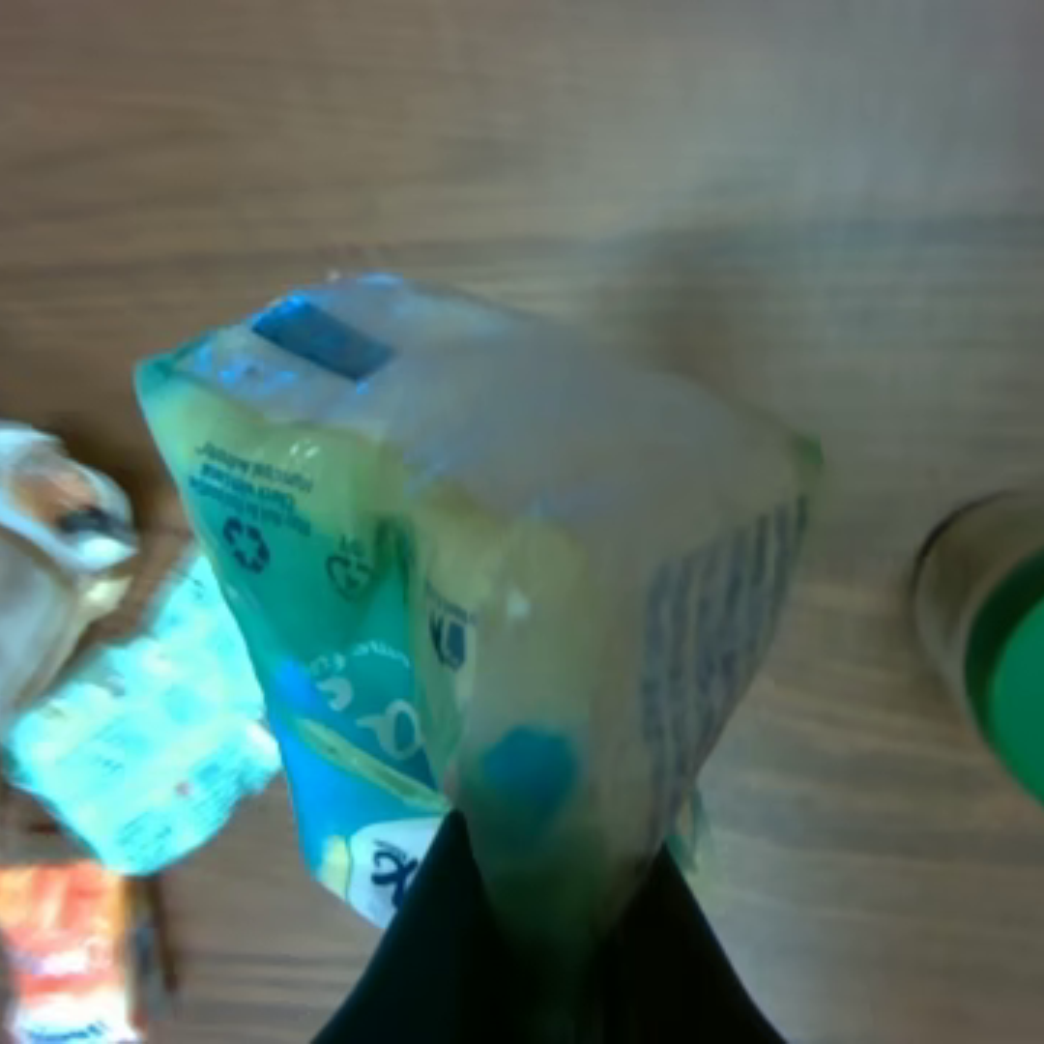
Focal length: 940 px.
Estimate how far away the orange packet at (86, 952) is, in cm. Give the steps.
Real span ≈ 4.1 cm
Opposite edges: (11, 960), (129, 949)
Span in pixels = sqrt((129 - 11)^2 + (960 - 949)^2) = 119 px
Distance from the camera = focal length * real span / span in pixels = 940 * 4.1 / 119 = 32.4 cm
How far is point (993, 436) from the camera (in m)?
0.277
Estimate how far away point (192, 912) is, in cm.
35.2
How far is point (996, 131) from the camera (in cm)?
26.0
